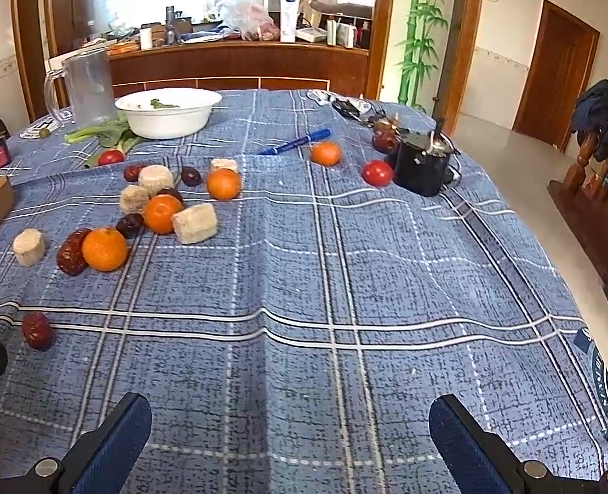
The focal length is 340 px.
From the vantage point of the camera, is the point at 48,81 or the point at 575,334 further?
the point at 48,81

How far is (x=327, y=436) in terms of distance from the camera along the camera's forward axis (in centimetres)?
15.0

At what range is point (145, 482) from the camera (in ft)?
0.389

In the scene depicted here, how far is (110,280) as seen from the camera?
223mm

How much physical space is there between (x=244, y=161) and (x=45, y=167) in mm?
303

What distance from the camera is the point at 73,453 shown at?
5.7cm

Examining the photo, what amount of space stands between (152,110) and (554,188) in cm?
317.3

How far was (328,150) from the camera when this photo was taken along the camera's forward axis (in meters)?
0.371

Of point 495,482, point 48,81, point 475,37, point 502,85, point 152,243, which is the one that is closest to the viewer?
point 495,482

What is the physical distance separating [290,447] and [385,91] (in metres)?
1.058

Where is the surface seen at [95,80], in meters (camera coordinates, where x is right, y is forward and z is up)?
(-0.323, 0.414, 0.282)

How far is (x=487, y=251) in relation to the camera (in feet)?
0.903

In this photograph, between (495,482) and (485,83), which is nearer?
(495,482)

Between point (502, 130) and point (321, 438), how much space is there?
4.522 meters

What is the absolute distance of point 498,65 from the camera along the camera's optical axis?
3177 millimetres

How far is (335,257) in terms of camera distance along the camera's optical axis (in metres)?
0.258

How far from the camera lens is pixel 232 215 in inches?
11.57

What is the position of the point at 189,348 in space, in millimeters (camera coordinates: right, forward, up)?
(-68, 183, -59)

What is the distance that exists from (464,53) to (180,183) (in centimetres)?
89.7

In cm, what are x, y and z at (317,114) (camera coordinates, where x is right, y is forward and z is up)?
(2.3, 52.6, 22.0)

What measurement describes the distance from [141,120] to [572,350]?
1.690 ft

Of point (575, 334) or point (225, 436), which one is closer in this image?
point (225, 436)

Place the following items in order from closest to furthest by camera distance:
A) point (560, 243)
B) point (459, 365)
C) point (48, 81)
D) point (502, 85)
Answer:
point (459, 365)
point (48, 81)
point (560, 243)
point (502, 85)
